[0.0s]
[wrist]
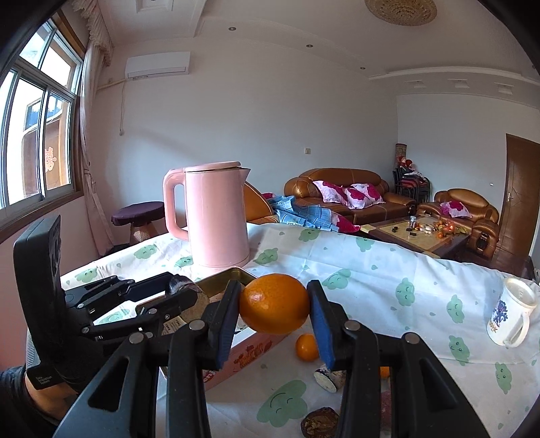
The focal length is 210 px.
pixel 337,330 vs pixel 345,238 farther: pixel 345,238
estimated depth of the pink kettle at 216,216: 0.402 m
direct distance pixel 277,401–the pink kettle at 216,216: 0.338 m
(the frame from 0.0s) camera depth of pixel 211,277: 0.334 m
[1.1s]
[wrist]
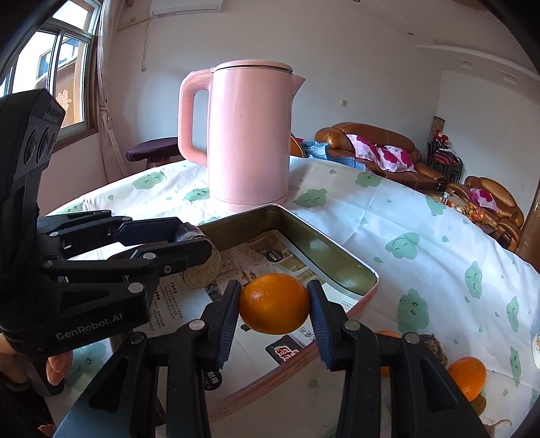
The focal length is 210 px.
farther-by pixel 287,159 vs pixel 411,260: 0.073 m
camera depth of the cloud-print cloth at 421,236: 0.266 m
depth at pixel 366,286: 0.167 m
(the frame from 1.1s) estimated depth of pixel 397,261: 0.242 m
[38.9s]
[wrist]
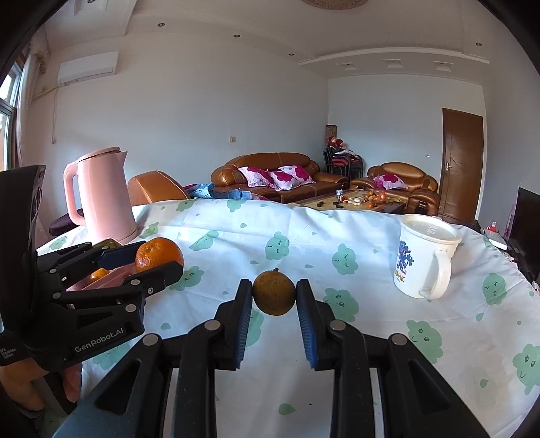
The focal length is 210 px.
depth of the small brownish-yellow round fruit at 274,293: 0.110 m
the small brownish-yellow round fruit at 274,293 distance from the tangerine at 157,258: 0.104 m
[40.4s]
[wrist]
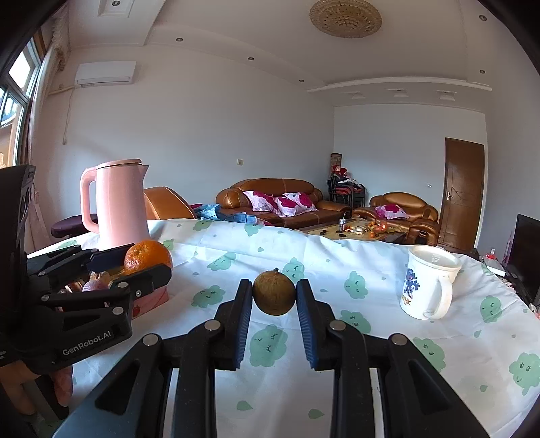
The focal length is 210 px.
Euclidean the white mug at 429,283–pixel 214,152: 2.908 m
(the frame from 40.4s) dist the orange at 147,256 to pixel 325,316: 0.142 m
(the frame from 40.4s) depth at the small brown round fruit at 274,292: 0.114 m
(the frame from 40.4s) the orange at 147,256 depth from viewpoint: 0.147 m
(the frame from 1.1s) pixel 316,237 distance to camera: 0.206 m
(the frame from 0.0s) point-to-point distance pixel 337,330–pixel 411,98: 5.150 m
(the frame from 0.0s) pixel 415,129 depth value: 3.225 m
